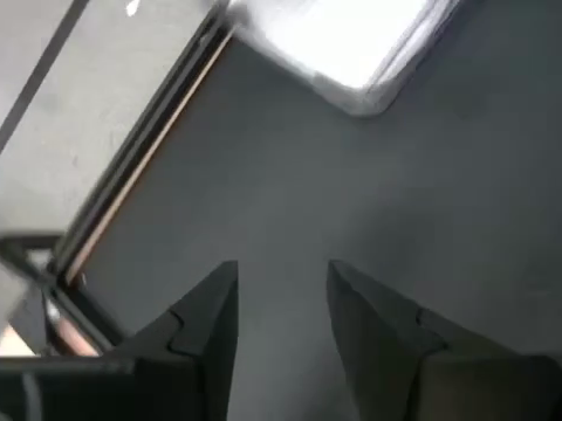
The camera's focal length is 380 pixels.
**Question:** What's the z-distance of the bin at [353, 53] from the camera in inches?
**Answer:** ~13.0 inches

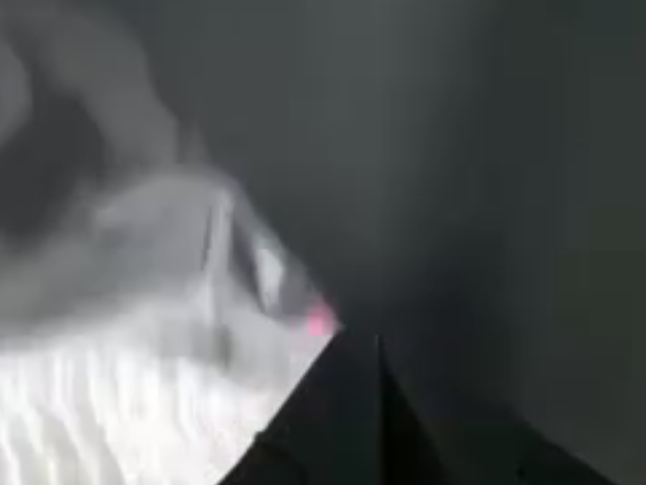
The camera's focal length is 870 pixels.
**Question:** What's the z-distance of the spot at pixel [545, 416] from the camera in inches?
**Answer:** ~8.7 inches

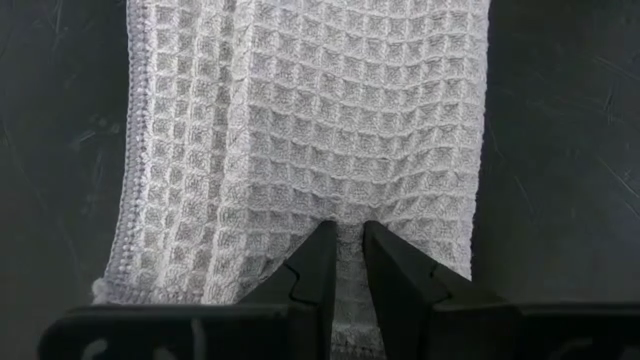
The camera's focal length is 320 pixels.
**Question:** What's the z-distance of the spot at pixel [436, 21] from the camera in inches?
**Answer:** ~3.9 inches

